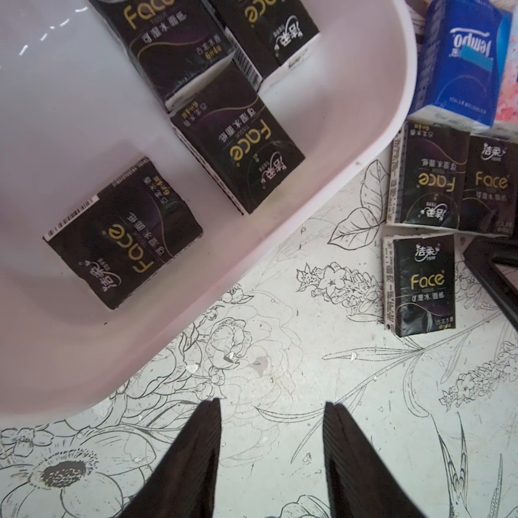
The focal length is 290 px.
(1) Gust hitting the black packet seen at 133,227 on its outward-facing side: would it move left or right in the photo?
Solution: right
(2) If the black packet seen at 133,227 slid sideways at a constant speed, which way, left or right, would get it out of the photo sooner?
Solution: left
